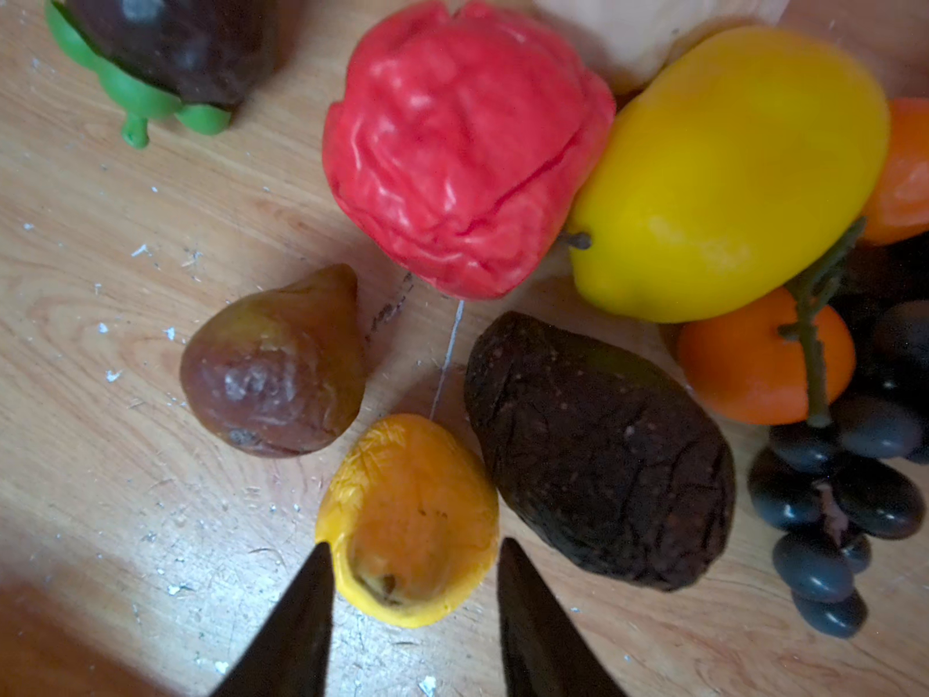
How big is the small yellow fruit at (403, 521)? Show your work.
True size ≈ 5.0 cm
Endpoints: (338, 469), (480, 581)
Size in pixels = √((480 - 338)² + (581 - 469)²) = 181 px
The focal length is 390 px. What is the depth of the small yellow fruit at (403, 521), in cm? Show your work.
Distance = focal length · true size / size in pixels = 390 · 5.0 / 181 = 10.8 cm
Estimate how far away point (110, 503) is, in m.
0.153
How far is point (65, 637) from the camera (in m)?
0.153
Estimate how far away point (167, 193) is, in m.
0.154
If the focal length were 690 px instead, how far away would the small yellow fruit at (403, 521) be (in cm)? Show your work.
Distance = focal length · true size / size in pixels = 690 · 5.0 / 181 = 19.1 cm
